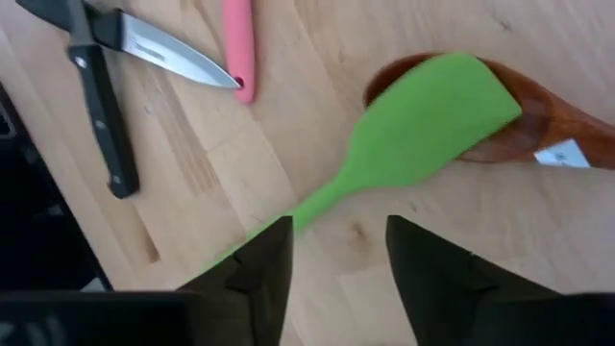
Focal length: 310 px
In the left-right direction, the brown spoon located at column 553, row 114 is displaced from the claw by 2.9 in right.
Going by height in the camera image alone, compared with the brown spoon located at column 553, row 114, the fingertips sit lower.
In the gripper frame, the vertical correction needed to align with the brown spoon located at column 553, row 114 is 1.5 in up.
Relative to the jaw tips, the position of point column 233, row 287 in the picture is lower.
